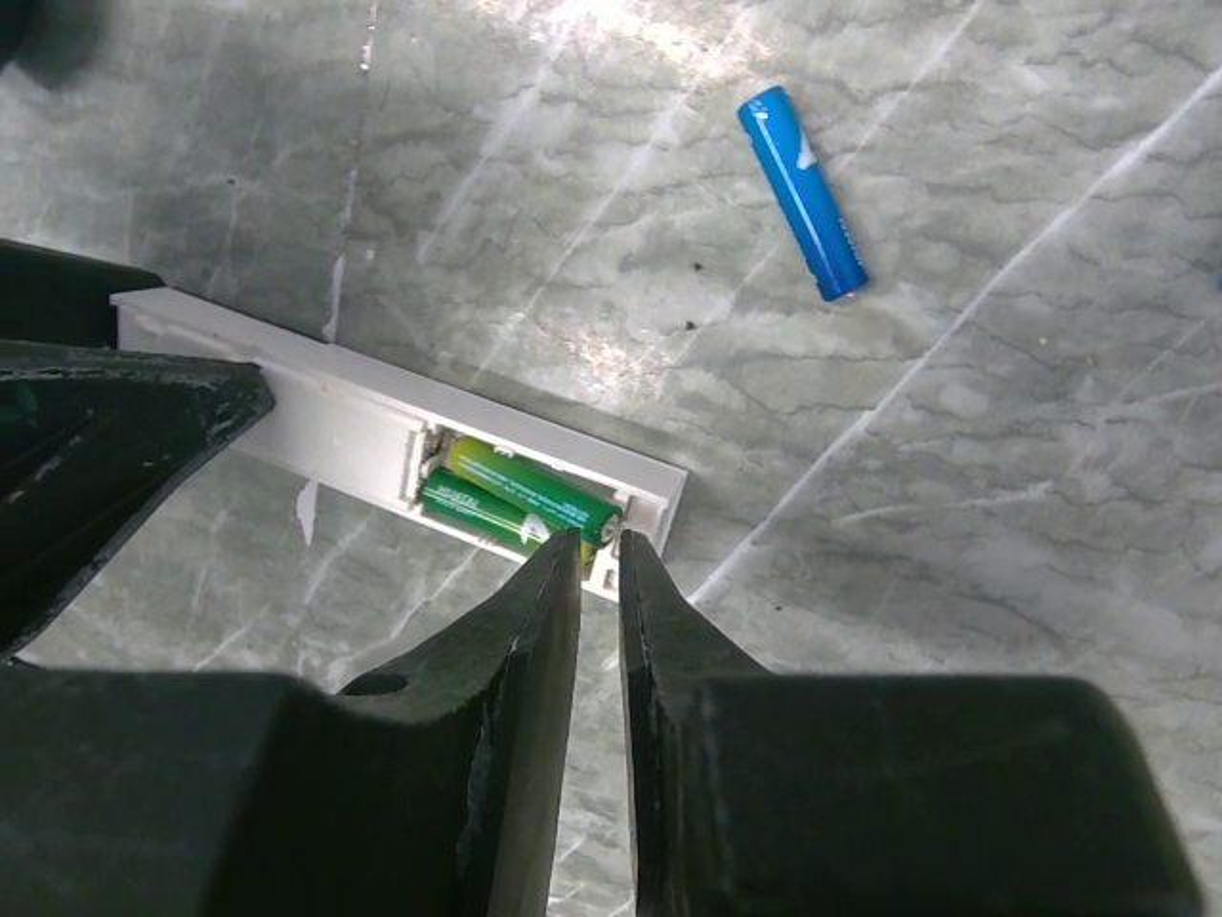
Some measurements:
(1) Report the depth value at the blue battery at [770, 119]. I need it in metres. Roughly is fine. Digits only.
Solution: 0.15
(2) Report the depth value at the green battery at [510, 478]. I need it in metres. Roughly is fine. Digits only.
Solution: 0.17
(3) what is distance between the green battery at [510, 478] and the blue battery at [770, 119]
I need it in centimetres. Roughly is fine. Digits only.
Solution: 9
